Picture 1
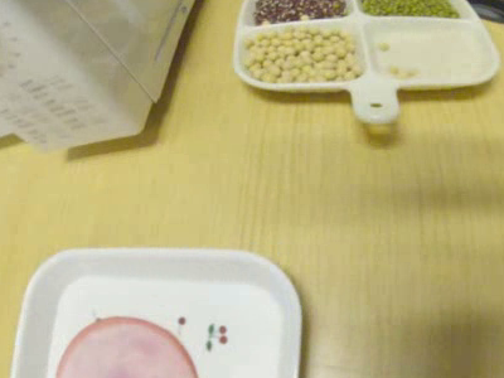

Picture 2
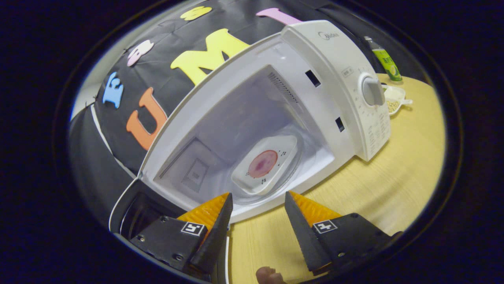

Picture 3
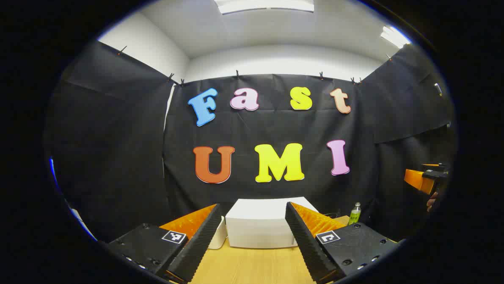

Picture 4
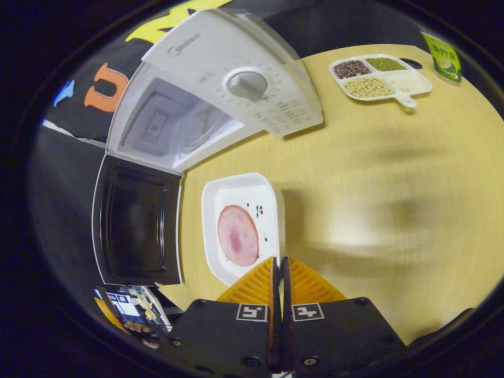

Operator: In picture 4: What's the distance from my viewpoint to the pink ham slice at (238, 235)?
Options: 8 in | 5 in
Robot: 8 in
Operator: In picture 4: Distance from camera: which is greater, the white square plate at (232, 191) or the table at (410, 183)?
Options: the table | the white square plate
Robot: the white square plate
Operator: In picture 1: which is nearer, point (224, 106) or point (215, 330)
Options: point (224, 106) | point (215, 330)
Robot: point (215, 330)
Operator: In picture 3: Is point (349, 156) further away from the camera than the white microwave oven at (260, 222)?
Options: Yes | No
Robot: Yes
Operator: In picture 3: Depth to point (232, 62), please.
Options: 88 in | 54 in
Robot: 54 in
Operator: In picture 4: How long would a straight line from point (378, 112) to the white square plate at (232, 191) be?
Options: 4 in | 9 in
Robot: 9 in
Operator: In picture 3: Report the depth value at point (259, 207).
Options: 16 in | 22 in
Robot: 22 in
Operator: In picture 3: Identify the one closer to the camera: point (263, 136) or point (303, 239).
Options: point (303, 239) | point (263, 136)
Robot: point (303, 239)
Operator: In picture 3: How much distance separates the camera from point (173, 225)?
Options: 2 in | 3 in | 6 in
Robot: 3 in
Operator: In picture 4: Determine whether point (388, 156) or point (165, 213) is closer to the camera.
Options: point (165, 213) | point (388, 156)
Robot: point (388, 156)
